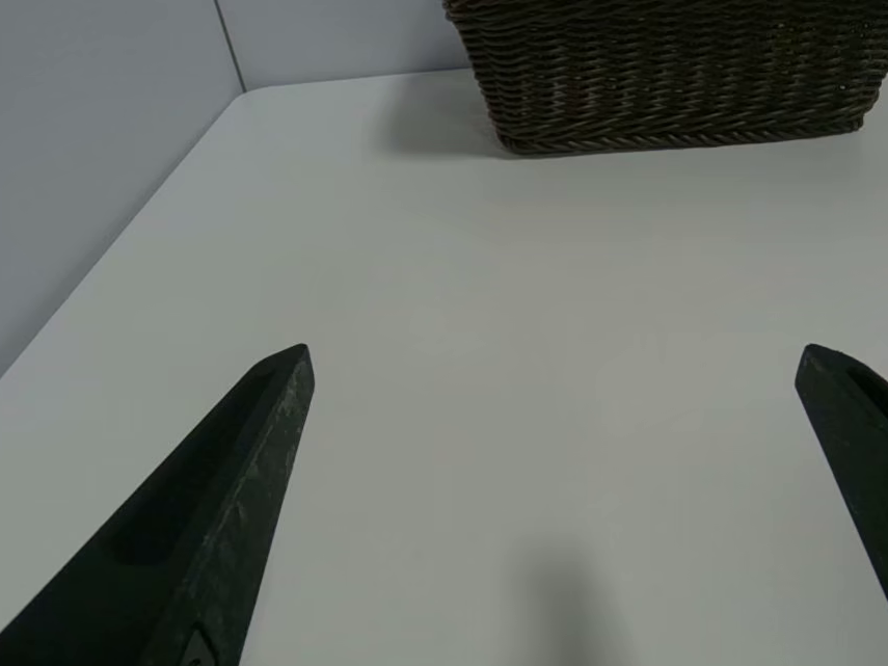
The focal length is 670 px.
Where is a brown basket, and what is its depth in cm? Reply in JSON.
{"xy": [609, 74], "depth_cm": 39.6}
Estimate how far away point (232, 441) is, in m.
0.093
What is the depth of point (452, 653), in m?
0.215
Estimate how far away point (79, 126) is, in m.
0.404
